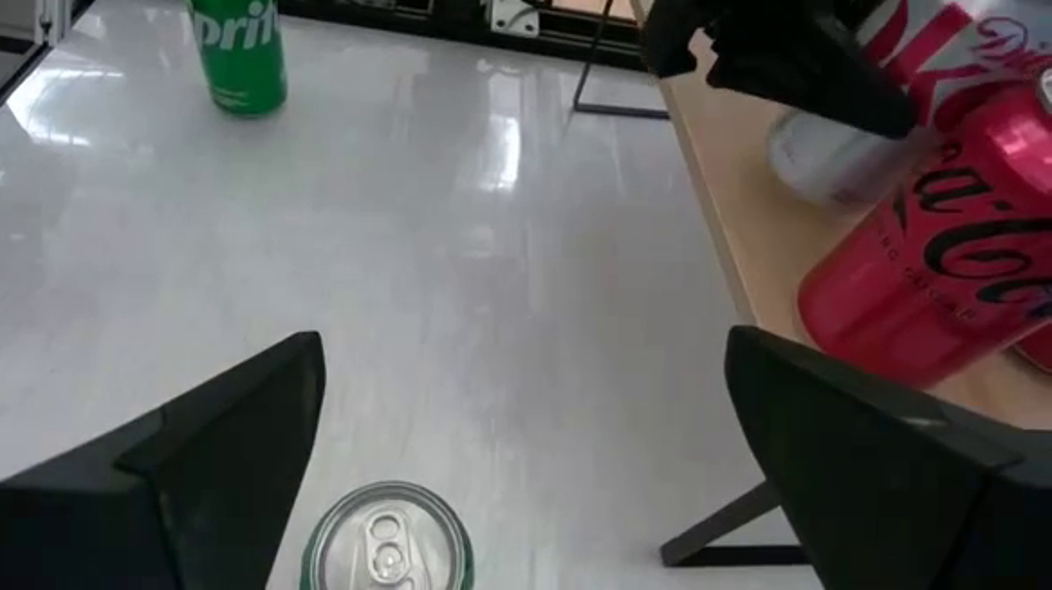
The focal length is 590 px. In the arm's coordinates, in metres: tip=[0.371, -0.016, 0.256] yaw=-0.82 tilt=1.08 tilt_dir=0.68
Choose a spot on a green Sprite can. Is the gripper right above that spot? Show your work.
Green Sprite can: pixel (388, 543)
Where the gripper would land: (452, 565)
Error right in the picture ≈ -0.024 m
Error up in the picture ≈ 0.006 m
Picture right, in the arm's axes = (cos(yaw), sin(yaw)) = (cos(-0.82), sin(-0.82)) = (0.682, -0.731)
Picture up, in the arm's axes = (-sin(yaw), cos(yaw)) = (0.731, 0.682)
Move = error right · picture right + error up · picture up = -0.024 · (0.682, -0.731) + 0.006 · (0.731, 0.682) = (-0.012, 0.022) m
New position = tip + move = (0.371, -0.016) + (-0.012, 0.022) = (0.359, 0.006) m
Distance to move = √((-0.012)² + 0.022²) = 0.025 m
Lined up (within 0.02 m)? 0.025 ≥ 0.02, so no
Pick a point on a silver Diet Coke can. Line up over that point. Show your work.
Silver Diet Coke can: pixel (957, 31)
Where the gripper would land: (452, 565)
Error right in the picture ≈ 0.163 m
Error up in the picture ≈ 0.144 m
Picture right, in the arm's axes = (cos(yaw), sin(yaw)) = (cos(-0.82), sin(-0.82)) = (0.682, -0.731)
Picture up, in the arm's axes = (-sin(yaw), cos(yaw)) = (0.731, 0.682)
Move = error right · picture right + error up · picture up = 0.163 · (0.682, -0.731) + 0.144 · (0.731, 0.682) = (0.216, -0.021) m
New position = tip + move = (0.371, -0.016) + (0.216, -0.021) = (0.587, -0.037) m
Distance to move = √(0.216² + (-0.021)²) = 0.217 m
Lined up before moving (within 0.02 m)? 0.217 ≥ 0.02, so no
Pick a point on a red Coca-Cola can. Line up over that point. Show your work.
Red Coca-Cola can: pixel (926, 293)
Where the gripper would land: (452, 565)
Error right in the picture ≈ 0.156 m
Error up in the picture ≈ 0.069 m
Picture right, in the arm's axes = (cos(yaw), sin(yaw)) = (cos(-0.82), sin(-0.82)) = (0.682, -0.731)
Picture up, in the arm's axes = (-sin(yaw), cos(yaw)) = (0.731, 0.682)
Move = error right · picture right + error up · picture up = 0.156 · (0.682, -0.731) + 0.069 · (0.731, 0.682) = (0.157, -0.067) m
New position = tip + move = (0.371, -0.016) + (0.157, -0.067) = (0.528, -0.083) m
Distance to move = √(0.157² + (-0.067)²) = 0.171 m
Lined up before moving (within 0.02 m)? 0.171 ≥ 0.02, so no
